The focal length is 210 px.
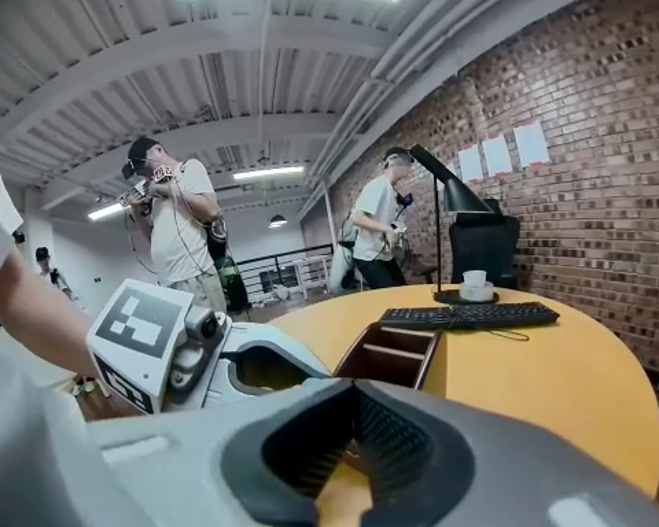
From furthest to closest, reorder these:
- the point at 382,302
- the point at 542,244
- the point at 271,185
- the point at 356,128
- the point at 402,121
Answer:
the point at 271,185 → the point at 356,128 → the point at 402,121 → the point at 542,244 → the point at 382,302

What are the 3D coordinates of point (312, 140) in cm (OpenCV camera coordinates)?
(-35.7, -228.9, 360.1)

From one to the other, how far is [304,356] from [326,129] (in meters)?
3.414

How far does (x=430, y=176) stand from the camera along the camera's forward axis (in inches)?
76.74

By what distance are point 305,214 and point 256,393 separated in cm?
490.0

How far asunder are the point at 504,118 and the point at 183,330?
2012 mm

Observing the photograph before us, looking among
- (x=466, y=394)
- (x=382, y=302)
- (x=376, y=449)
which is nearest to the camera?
(x=376, y=449)

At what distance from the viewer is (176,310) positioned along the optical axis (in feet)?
0.499

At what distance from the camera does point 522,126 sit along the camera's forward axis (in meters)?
0.941

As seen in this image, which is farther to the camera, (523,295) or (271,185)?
(271,185)

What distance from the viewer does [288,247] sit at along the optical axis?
4.906 meters

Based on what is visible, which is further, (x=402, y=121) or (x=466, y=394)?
(x=402, y=121)

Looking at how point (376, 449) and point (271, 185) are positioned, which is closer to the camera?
point (376, 449)

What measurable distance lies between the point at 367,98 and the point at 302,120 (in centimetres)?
105.5

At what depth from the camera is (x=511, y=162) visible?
110.7 cm

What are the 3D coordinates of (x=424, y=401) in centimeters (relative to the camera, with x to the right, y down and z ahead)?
(4.1, 6.1, 7.4)

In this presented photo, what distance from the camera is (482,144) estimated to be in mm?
1297

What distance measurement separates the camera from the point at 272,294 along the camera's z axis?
4336mm

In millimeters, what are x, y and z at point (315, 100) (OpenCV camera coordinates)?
(-252, -2272, 2520)

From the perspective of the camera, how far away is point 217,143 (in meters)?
2.495

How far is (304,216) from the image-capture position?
15.951 ft

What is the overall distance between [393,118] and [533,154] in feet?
5.948

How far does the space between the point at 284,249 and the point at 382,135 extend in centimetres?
323.5
